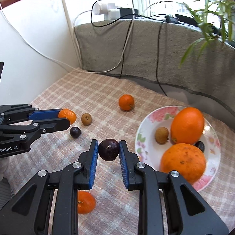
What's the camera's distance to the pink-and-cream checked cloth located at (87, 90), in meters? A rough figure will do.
0.34
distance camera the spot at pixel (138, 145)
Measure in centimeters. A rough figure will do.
18
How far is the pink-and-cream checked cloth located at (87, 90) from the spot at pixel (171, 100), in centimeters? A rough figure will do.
25
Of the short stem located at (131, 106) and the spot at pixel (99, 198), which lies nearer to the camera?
spot at pixel (99, 198)
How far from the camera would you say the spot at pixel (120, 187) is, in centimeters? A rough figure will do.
16
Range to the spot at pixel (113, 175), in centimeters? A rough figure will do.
18
